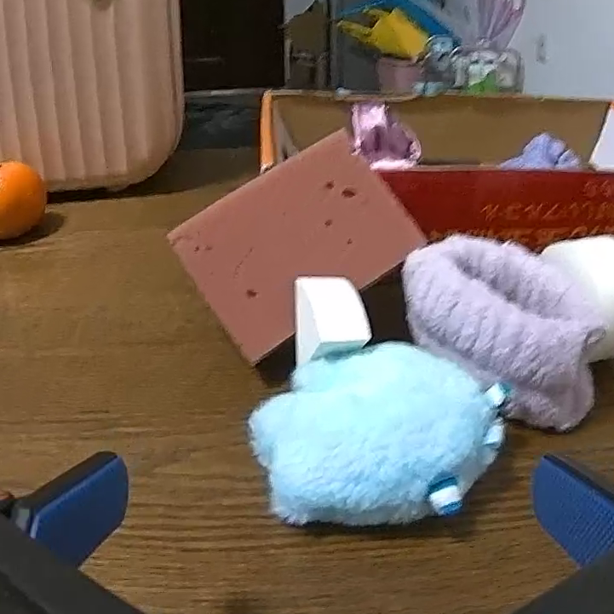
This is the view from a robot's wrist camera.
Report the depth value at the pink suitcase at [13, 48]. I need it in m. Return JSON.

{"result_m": 0.428}

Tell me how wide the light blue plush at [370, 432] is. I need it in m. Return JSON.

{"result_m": 0.091}

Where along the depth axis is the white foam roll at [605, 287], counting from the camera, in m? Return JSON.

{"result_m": 0.264}

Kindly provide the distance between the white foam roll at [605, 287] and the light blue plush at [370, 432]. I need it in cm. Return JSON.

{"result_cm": 13.2}

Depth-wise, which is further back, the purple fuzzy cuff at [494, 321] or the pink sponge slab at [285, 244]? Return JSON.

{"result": "pink sponge slab"}

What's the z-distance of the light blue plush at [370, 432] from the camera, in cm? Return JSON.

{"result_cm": 20.7}

